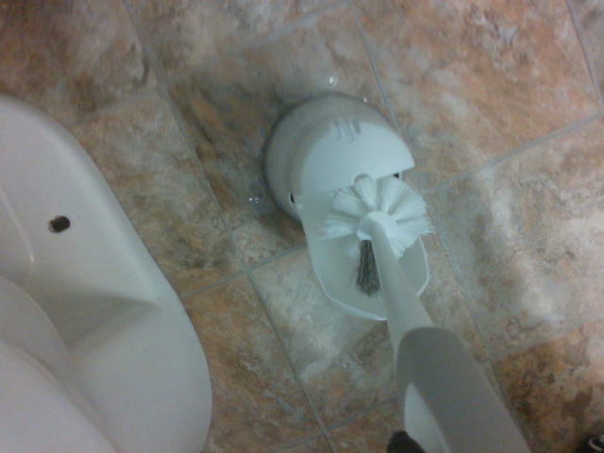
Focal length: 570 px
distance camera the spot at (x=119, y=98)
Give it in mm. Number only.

551

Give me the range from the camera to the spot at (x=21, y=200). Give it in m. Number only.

0.543

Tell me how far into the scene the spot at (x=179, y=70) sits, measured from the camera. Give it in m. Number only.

0.550

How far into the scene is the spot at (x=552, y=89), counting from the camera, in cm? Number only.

56.6

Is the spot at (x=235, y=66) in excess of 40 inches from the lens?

nope

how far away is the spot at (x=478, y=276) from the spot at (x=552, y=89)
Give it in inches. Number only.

7.8

